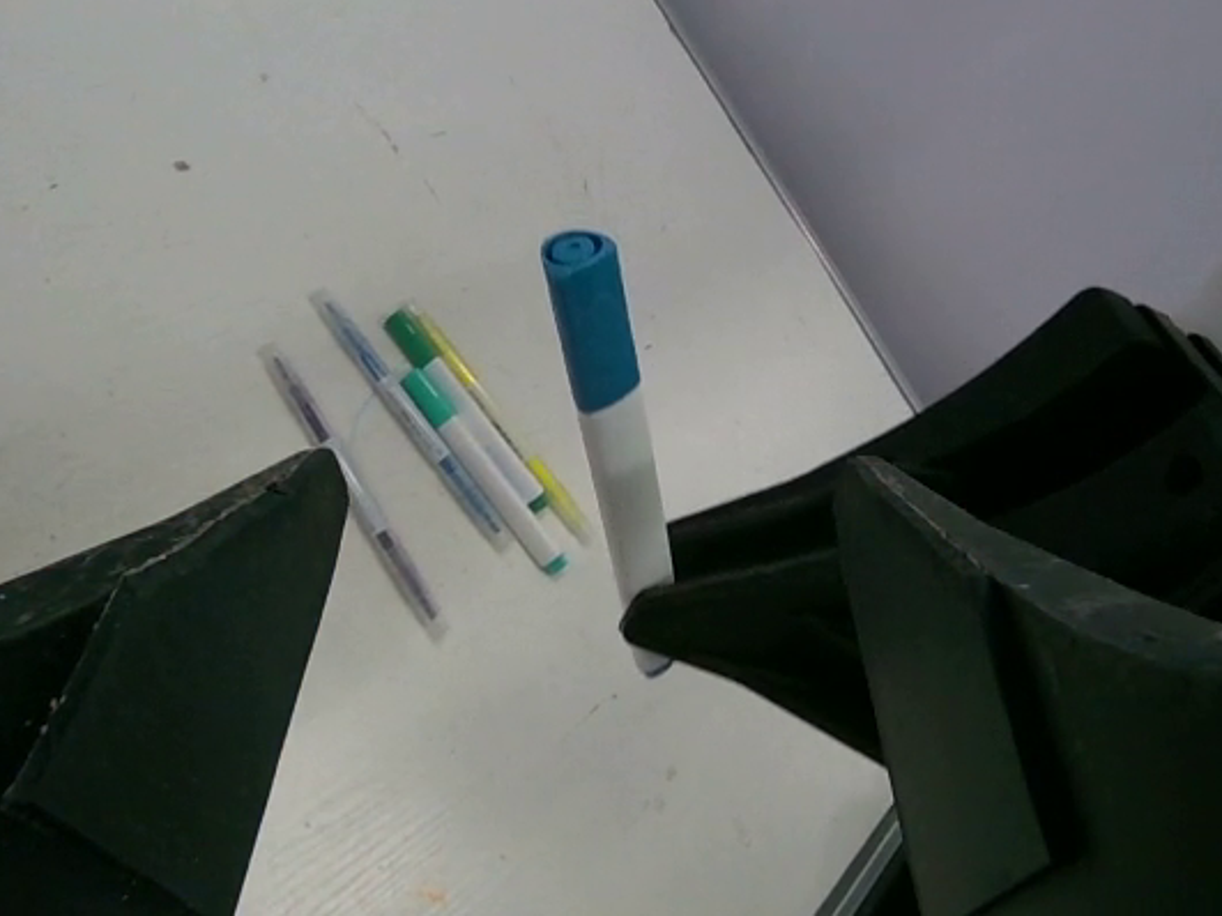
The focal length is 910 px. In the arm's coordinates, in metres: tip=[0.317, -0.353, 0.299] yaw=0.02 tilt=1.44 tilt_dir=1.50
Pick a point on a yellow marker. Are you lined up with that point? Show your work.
Yellow marker: pixel (560, 500)
Going straight down, the gripper lands at: (207, 709)
Offset right in the image ≈ 0.145 m
Offset up in the image ≈ 0.117 m
Image right, in the arm's axes = (cos(yaw), sin(yaw)) = (cos(0.02), sin(0.02)) = (1.000, 0.020)
Image up, in the arm's axes = (-sin(yaw), cos(yaw)) = (-0.020, 1.000)
Move = offset right × image right + offset up × image up = 0.145 × (1.000, 0.020) + 0.117 × (-0.020, 1.000) = (0.143, 0.120) m
Target = tip + move = (0.317, -0.353) + (0.143, 0.120) = (0.460, -0.233) m
Length of the move = √(0.143² + 0.120²) = 0.187 m
Lined up (within 0.02 m)? 0.187 ≥ 0.02, so no
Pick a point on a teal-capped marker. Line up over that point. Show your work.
Teal-capped marker: pixel (433, 403)
Going straight down, the gripper lands at: (207, 709)
Offset right in the image ≈ 0.070 m
Offset up in the image ≈ 0.149 m
Image right, in the arm's axes = (cos(yaw), sin(yaw)) = (cos(0.02), sin(0.02)) = (1.000, 0.020)
Image up, in the arm's axes = (-sin(yaw), cos(yaw)) = (-0.020, 1.000)
Move = offset right × image right + offset up × image up = 0.070 × (1.000, 0.020) + 0.149 × (-0.020, 1.000) = (0.067, 0.150) m
Target = tip + move = (0.317, -0.353) + (0.067, 0.150) = (0.384, -0.203) m
Length of the move = √(0.067² + 0.150²) = 0.164 m
Lined up already (within 0.02 m)? 0.164 ≥ 0.02, so no
